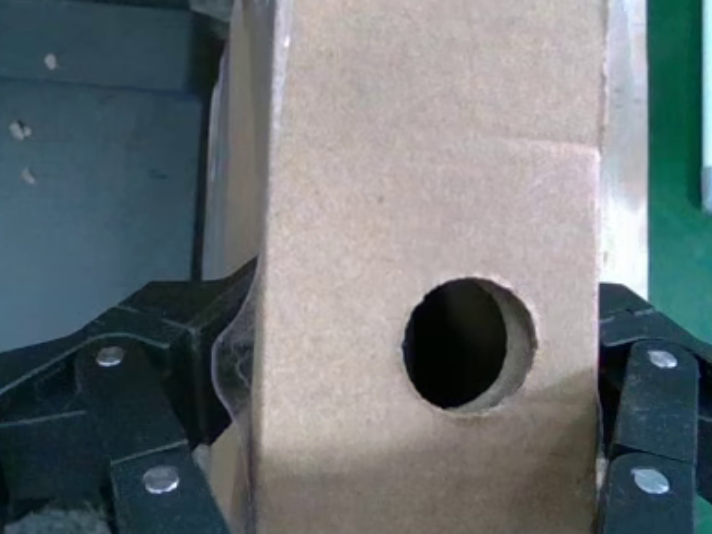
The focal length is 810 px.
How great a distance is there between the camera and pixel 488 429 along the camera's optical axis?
4.55 inches

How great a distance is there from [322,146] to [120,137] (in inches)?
12.00

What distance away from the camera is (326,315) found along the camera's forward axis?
0.110 m

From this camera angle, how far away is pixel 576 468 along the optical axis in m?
0.119

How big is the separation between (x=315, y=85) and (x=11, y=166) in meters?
0.317

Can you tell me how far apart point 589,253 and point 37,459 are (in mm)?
82

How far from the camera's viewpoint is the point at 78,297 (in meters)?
0.393

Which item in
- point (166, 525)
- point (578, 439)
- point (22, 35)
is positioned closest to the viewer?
point (166, 525)

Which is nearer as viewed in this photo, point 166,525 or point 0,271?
point 166,525

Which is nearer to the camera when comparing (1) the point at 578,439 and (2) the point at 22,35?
(1) the point at 578,439

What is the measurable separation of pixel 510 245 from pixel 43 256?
32.4 cm

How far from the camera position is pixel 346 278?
4.35 inches

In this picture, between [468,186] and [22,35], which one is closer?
[468,186]

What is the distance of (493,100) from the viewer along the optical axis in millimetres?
114

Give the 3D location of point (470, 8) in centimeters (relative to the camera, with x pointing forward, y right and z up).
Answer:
(11.3, 1.6, 3.7)

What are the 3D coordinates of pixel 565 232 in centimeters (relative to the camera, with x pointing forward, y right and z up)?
(11.7, 3.1, 0.5)

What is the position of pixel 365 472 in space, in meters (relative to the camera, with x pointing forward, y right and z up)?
(0.112, 0.001, -0.028)

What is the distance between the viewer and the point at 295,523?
0.110 meters

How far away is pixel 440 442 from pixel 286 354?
2.5 centimetres

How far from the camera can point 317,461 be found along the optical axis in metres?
0.111

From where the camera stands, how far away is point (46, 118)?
38.2 centimetres

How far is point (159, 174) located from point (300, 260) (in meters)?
0.303

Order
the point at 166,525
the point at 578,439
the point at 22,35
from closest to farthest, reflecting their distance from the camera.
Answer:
the point at 166,525 → the point at 578,439 → the point at 22,35
